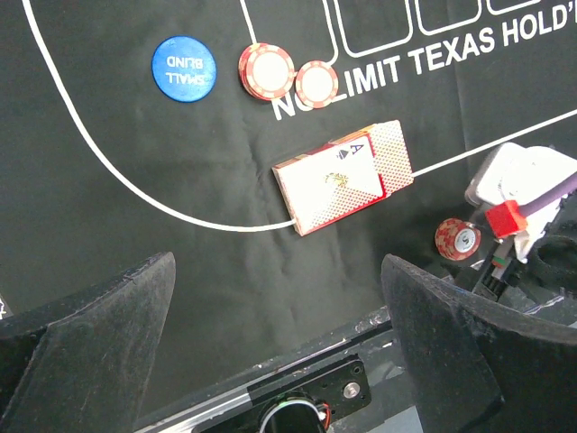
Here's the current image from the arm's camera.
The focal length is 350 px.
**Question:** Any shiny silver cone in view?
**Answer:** No.

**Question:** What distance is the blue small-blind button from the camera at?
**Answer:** About 0.278 meters from the camera.

